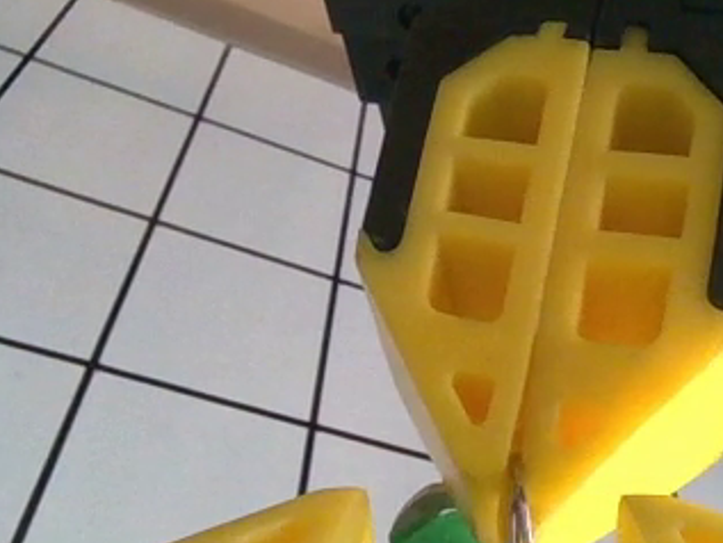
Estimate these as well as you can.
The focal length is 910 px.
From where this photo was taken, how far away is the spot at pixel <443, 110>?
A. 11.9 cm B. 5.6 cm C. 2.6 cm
A
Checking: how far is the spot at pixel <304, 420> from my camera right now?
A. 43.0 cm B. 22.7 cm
A
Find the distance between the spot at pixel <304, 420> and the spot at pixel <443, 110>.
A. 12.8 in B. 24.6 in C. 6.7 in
A
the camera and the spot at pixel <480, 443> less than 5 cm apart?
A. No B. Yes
A
